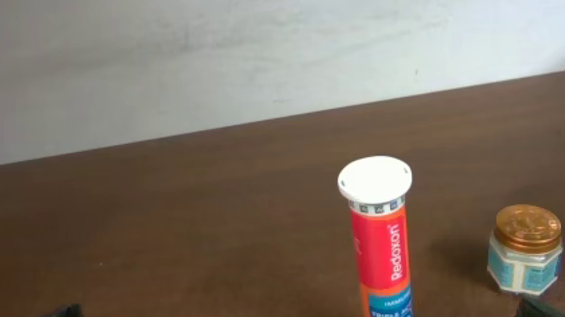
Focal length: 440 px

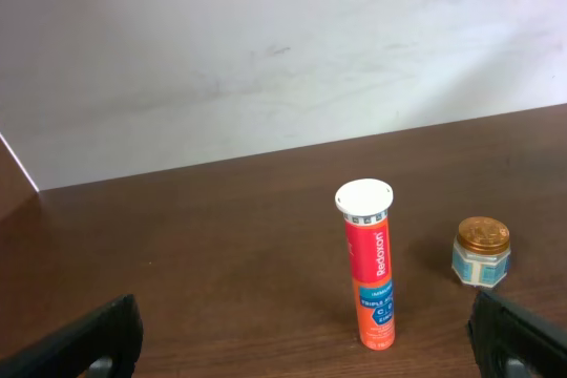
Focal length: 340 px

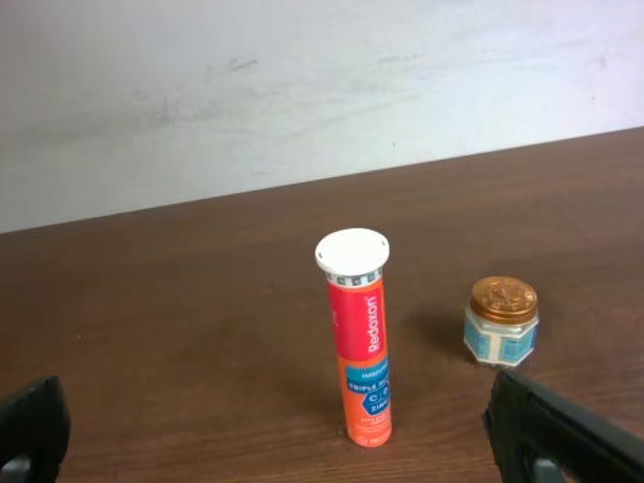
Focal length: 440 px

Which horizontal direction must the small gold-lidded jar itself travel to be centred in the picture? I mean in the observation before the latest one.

Left.

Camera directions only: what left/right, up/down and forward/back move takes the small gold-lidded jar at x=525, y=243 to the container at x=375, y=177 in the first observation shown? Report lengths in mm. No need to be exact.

Left 105 mm, up 43 mm, back 72 mm.

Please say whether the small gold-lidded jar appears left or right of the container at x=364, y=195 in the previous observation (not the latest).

Right.

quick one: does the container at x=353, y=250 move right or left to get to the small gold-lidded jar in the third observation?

Right.

